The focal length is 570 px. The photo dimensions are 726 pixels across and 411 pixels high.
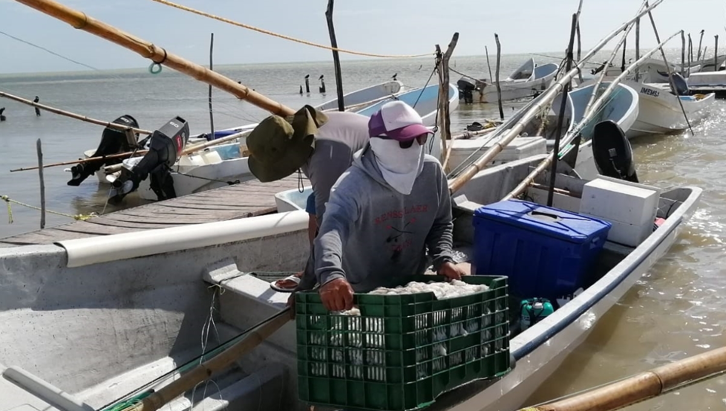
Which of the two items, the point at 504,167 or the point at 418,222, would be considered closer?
the point at 418,222

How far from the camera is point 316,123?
3.51m

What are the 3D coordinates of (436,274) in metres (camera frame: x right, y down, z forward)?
(0.36, 0.34, 2.83)

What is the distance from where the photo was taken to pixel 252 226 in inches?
157

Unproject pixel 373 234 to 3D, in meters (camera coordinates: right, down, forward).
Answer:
(0.05, 0.14, 2.74)

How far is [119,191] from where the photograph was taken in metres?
9.83

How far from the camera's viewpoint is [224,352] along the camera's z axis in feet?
8.94

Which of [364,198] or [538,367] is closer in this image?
[364,198]

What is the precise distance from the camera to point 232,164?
9.64 metres

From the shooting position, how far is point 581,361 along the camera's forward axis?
404 cm

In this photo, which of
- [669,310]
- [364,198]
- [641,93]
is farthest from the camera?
[641,93]

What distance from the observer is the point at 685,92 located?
18797mm

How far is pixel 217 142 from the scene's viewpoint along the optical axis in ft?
37.0

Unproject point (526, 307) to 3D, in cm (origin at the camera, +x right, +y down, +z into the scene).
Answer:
(107, 67, 375)

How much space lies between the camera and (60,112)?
1016 centimetres

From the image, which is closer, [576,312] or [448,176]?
[576,312]

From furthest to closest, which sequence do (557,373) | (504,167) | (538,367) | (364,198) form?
(504,167), (557,373), (538,367), (364,198)

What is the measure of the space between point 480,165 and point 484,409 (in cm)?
235

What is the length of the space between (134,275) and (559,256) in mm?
2787

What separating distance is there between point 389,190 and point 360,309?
65 cm

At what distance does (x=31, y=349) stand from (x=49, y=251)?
1.72ft

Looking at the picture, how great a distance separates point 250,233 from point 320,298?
71.3 inches

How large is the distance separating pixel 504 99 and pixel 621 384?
939 inches
